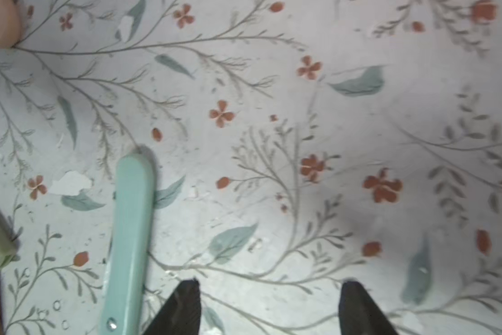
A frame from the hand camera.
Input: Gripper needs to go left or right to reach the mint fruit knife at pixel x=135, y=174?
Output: left
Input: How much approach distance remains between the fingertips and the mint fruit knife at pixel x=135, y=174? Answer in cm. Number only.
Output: 8.2
